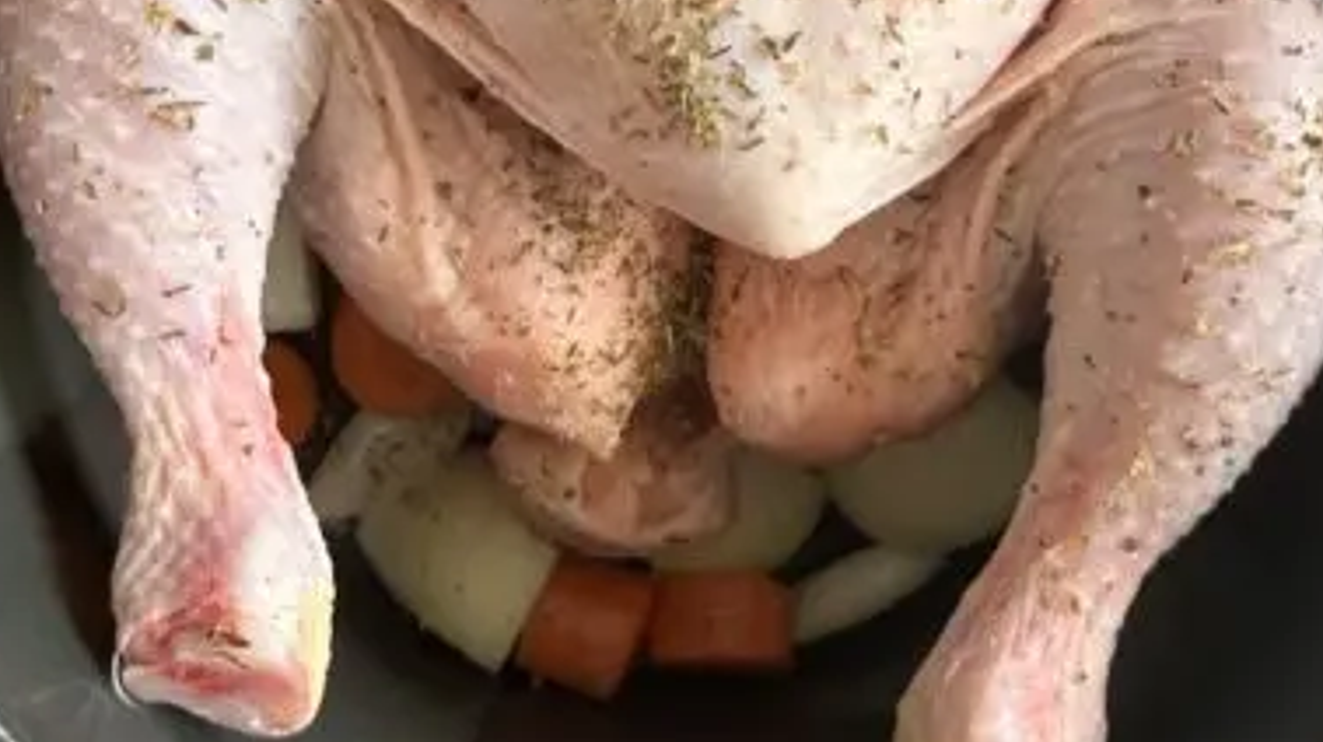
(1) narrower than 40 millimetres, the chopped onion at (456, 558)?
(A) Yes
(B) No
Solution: A
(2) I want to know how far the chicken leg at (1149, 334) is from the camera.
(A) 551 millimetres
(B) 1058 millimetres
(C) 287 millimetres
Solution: A
